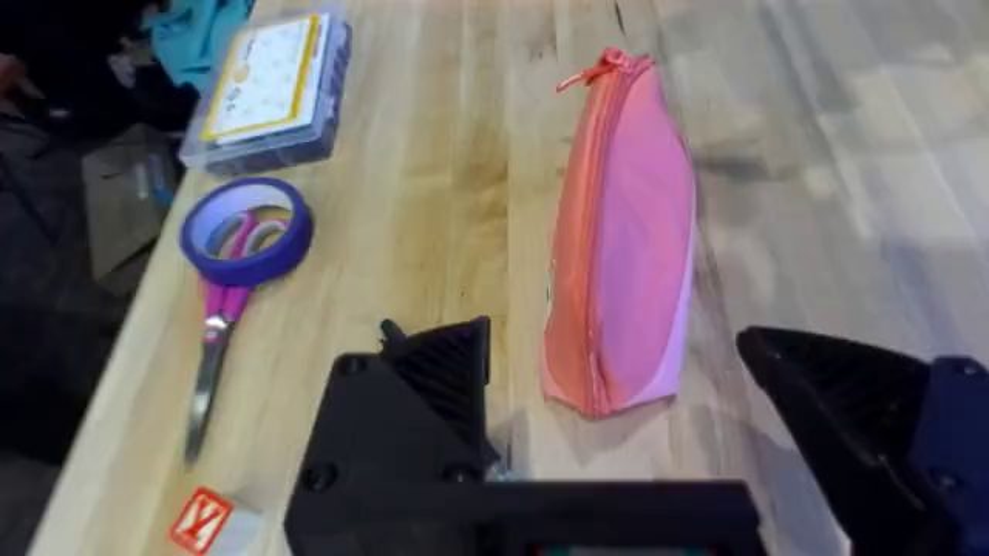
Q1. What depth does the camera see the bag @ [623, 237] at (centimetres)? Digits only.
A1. 29.0

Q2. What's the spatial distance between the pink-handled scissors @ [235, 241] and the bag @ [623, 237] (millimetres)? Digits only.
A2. 323

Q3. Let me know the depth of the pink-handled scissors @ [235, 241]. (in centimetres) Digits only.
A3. 45.8

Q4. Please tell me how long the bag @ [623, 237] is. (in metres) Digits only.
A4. 0.213

